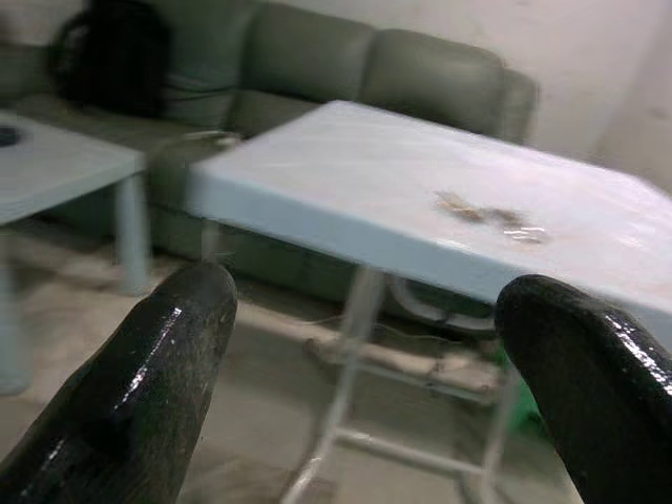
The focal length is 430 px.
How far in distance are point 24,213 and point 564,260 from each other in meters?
0.959

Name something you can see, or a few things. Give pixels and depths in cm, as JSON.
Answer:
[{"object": "keys", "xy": [488, 210], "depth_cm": 52.2}]

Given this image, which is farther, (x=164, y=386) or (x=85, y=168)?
(x=85, y=168)

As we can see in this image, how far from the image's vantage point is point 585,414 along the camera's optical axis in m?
0.073

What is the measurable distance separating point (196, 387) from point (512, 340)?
2.68 inches

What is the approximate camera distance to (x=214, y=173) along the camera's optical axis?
1.360 ft

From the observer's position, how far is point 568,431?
7.8cm

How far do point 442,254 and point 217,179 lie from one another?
227 millimetres

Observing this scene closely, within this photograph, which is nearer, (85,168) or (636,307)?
(636,307)

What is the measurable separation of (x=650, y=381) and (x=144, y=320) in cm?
7.8

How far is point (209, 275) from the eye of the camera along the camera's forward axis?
3.56 inches

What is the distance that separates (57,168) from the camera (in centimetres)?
95.7

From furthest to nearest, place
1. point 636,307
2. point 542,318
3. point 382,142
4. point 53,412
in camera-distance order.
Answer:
point 382,142 > point 636,307 > point 542,318 > point 53,412

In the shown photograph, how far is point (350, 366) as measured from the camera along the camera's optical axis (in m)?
0.865

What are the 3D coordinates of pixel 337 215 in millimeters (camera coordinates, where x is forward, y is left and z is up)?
(405, 4, 35)

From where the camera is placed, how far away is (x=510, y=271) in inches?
15.30

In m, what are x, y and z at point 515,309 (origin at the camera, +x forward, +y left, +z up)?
(0.093, -0.038, -0.012)

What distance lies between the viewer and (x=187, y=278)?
3.38 inches
